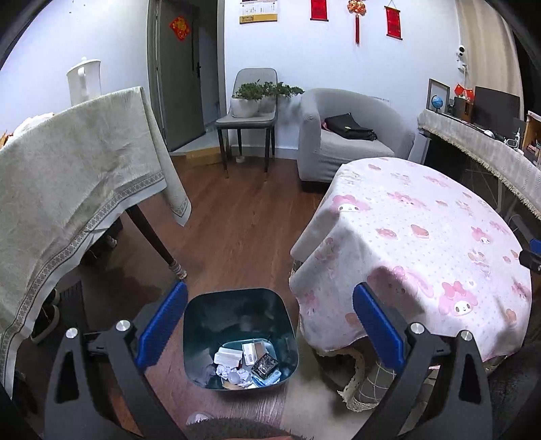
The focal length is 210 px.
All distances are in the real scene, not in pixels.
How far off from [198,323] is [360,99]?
1.708 m

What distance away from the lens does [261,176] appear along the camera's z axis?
1.512 m

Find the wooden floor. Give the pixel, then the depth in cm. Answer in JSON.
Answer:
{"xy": [237, 229], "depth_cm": 104.0}

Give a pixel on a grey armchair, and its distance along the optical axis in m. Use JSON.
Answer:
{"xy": [352, 149], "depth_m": 1.048}

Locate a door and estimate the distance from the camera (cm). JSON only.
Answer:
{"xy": [183, 74], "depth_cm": 185.9}

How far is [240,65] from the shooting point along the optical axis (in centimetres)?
135.3

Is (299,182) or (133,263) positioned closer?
(133,263)

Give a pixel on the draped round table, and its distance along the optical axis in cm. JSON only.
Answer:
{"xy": [422, 237], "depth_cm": 22.5}

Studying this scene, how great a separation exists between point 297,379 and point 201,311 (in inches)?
14.08

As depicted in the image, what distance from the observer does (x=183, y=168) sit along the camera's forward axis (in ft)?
5.536

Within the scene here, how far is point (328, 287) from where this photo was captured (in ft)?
0.932

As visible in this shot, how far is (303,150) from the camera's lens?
3.694 feet

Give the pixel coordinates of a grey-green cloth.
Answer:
(77,190)

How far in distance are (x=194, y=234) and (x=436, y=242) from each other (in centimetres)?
100.4

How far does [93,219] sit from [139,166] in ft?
0.558

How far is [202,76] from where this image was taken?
7.309 ft

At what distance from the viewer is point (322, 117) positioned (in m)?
1.357

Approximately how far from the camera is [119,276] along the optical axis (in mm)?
772

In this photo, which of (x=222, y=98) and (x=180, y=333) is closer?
(x=180, y=333)

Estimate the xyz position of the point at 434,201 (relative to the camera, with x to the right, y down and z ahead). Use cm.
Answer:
(31.7, -4.3, 30.2)

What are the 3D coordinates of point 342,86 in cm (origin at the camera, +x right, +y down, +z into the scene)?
(58.1, -109.6, 131.2)

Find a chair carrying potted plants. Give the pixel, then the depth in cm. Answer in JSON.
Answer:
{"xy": [256, 98], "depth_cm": 120.8}

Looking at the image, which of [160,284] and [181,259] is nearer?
[160,284]
